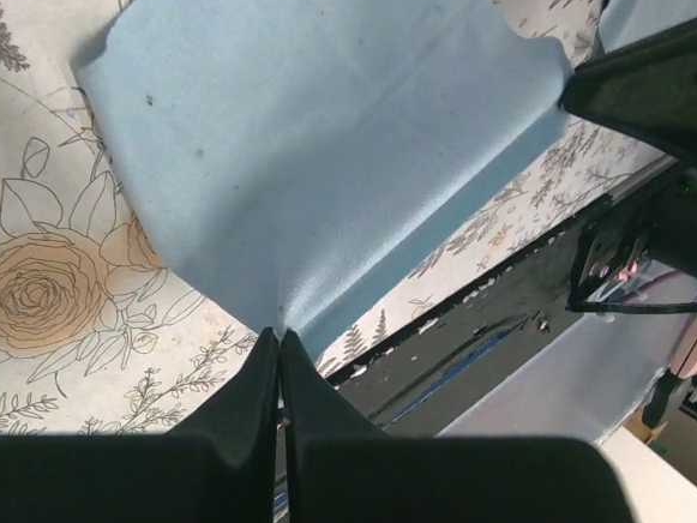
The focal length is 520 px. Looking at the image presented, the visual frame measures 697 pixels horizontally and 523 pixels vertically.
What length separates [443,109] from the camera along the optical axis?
0.562 ft

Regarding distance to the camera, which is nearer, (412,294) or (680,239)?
(412,294)

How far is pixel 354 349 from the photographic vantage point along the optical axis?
25.6cm

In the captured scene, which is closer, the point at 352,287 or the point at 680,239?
the point at 352,287

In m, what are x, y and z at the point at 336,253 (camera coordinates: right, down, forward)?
(-0.004, -0.002, 0.153)

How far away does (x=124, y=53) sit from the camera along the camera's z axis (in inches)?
4.82

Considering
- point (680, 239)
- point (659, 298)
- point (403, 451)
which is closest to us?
point (403, 451)

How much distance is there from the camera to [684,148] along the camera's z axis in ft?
0.561

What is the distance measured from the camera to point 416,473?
0.033m

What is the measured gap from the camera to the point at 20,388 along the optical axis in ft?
0.476

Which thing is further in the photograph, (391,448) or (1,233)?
(1,233)

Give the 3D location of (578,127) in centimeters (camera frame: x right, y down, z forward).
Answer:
(12.3, -7.2, 29.4)

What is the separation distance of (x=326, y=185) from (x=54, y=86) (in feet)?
0.263

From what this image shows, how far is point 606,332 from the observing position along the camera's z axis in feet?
1.713

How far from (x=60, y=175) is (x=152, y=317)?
2.29 inches

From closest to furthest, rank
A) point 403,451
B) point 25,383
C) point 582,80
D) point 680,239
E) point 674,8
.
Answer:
point 403,451, point 25,383, point 582,80, point 674,8, point 680,239

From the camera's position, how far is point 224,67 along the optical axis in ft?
0.462

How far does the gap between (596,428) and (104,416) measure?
0.734m

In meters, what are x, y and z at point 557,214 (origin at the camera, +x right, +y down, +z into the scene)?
(0.125, -0.029, 0.329)

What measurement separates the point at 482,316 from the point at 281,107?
0.217 meters

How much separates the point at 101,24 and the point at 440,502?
128 millimetres

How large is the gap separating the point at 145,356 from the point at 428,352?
0.585 ft

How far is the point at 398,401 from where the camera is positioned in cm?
31.1
